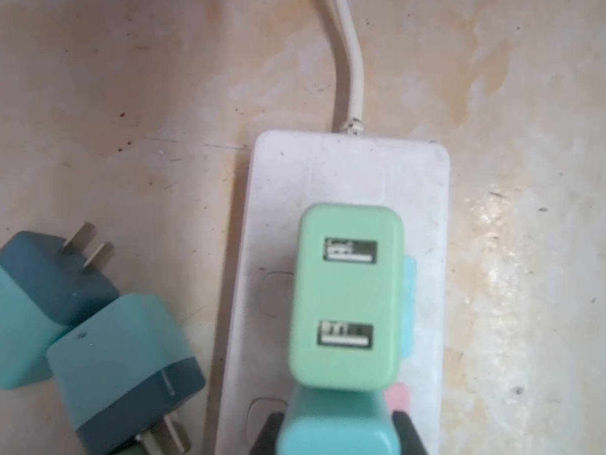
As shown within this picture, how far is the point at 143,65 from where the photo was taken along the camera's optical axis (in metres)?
0.18

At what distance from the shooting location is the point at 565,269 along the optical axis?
0.451ft

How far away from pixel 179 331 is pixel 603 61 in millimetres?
227

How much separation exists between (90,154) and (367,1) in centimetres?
15.4

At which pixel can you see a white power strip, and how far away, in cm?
[421,179], 12.1 cm

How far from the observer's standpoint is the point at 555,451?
126mm

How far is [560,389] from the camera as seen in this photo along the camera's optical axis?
0.13 m

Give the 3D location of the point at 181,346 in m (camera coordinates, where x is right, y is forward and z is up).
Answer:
(-0.046, 0.134, -0.043)

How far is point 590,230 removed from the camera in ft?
0.46

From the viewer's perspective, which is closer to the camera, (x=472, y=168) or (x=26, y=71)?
(x=472, y=168)

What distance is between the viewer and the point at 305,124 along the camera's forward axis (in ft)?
0.54

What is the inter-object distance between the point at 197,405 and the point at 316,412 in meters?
0.10

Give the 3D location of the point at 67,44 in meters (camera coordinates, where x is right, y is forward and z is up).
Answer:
(-0.119, 0.189, 0.087)

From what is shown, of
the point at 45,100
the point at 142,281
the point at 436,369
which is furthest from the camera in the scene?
the point at 45,100

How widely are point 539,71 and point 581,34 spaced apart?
2.9 centimetres

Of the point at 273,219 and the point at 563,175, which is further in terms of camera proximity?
the point at 563,175

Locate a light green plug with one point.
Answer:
[346, 303]

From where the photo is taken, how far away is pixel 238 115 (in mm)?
170

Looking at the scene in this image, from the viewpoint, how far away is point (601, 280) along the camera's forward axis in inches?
5.30
